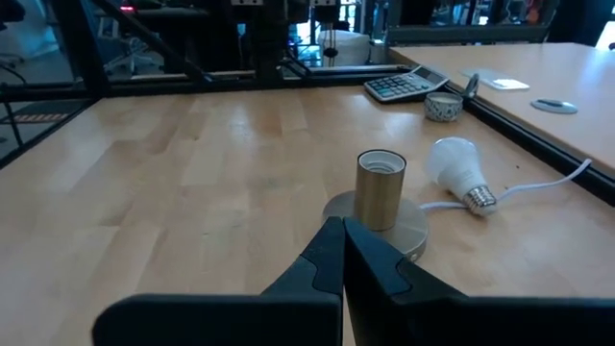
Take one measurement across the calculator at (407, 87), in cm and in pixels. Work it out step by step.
Actual size ≈ 14.7 cm
Edge pixels: (374, 97), (444, 76)
Apparent size = √((444 - 374)² + (97 - 76)²) = 73 px
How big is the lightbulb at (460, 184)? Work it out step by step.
Actual size ≈ 8.5 cm
Edge pixels: (444, 139), (470, 210)
Apparent size = √((470 - 444)² + (210 - 139)²) = 76 px
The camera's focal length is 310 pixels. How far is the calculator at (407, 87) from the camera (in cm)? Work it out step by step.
Distance from the camera = focal length × actual size / apparent size = 310 × 14.7 / 73 = 62.4 cm
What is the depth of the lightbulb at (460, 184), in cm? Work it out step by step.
Distance from the camera = focal length × actual size / apparent size = 310 × 8.5 / 76 = 34.7 cm
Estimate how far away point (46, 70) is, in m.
3.498
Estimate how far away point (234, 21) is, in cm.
49.5
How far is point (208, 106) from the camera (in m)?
0.625
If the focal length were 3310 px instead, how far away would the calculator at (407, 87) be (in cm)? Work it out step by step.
Distance from the camera = focal length × actual size / apparent size = 3310 × 14.7 / 73 = 666.5 cm
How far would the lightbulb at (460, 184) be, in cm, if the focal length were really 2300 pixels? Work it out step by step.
Distance from the camera = focal length × actual size / apparent size = 2300 × 8.5 / 76 = 257.2 cm
